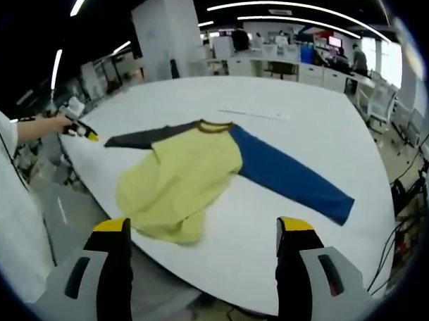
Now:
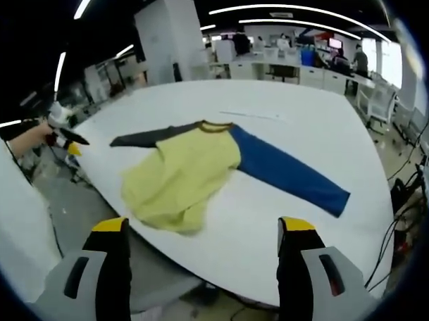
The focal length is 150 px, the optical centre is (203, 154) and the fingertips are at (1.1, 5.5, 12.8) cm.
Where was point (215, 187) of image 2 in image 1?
[214, 194]
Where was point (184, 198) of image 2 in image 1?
[182, 205]
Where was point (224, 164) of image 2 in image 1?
[224, 168]
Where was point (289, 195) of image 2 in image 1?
[292, 202]
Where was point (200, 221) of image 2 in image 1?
[198, 232]
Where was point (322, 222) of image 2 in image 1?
[325, 230]
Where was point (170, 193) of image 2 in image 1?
[167, 199]
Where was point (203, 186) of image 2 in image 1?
[202, 192]
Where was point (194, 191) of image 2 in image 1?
[192, 198]
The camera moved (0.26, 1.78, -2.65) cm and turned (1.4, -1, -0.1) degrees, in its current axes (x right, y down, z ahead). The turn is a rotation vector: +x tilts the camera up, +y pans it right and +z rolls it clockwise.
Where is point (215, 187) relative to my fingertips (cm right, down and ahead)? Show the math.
Match in image 1: (214, 194)
Lens distortion: small
Corrected for the turn = (214, 194) rotated by (-1.4, 1, 0.1) degrees = (217, 198)
Shift in y = 198 - 187 = 11 px
Pixels from centre = 198 - 154 = 44 px
Depth = (focal length * move down - pixels from centre * move ahead) / shift = (150 * 1.78 - 44 * (-2.65)) / 11 = (267 - (-116.6)) / 11 = 383.6 / 11 = 34.9 cm
Right of the camera ~ 2.8 cm
Down from the camera ~ 7.9 cm
Offset = (right, down, depth) - fingertips = (2.8, 7.9, 34.9) - (1.1, 5.5, 12.8) = (1.7, 2.4, 22.1) cm
If I closed now, would that point be between the fingertips? no
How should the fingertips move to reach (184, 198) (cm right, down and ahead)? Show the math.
Match in image 1: (182, 205)
Lens distortion: too large to triangulate
Estimated depth ~ 32.7 cm
Right of the camera ~ -4.1 cm
Down from the camera ~ 9.9 cm
Offset = (right, down, depth) - fingertips = (-4.1, 9.9, 32.7) - (1.1, 5.5, 12.8) = (-5.2, 4.4, 19.9) cm
If I closed now, would that point be between the fingertips? no
